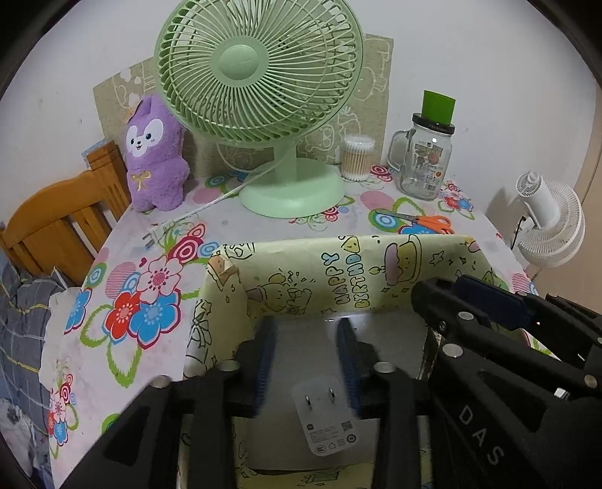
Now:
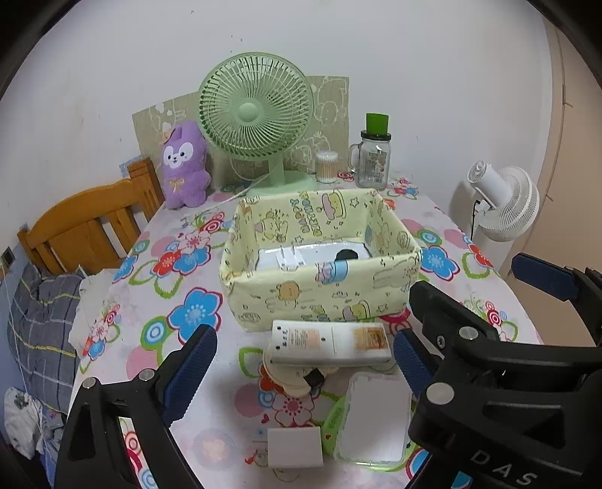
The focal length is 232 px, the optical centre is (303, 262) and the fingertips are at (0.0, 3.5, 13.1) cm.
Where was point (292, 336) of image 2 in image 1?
out of view
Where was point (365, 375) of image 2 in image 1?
out of view
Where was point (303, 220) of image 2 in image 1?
[342, 287]
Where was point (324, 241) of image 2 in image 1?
[370, 312]
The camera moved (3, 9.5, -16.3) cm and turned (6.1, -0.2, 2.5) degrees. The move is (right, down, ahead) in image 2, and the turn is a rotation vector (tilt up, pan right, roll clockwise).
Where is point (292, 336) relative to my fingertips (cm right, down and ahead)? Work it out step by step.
Match in image 1: out of view, so can't triangulate
Estimated depth ≈ 21.8 cm
Right of the camera ≈ -1.1 cm
Down from the camera ≈ 7.2 cm
From the fingertips = (right, down, depth) − fingertips = (-1.1, 7.2, 21.8) − (0.0, 3.5, 13.1) = (-1.1, 3.7, 8.7) cm
Would closing now pinch that exact spot? no
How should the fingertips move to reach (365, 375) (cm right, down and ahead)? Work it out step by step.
Match in image 1: out of view, so can't triangulate
Estimated depth ≈ 18.1 cm
Right of the camera ≈ 5.4 cm
Down from the camera ≈ 9.9 cm
From the fingertips = (right, down, depth) − fingertips = (5.4, 9.9, 18.1) − (0.0, 3.5, 13.1) = (5.4, 6.4, 5.0) cm
Would closing now pinch that exact spot? no
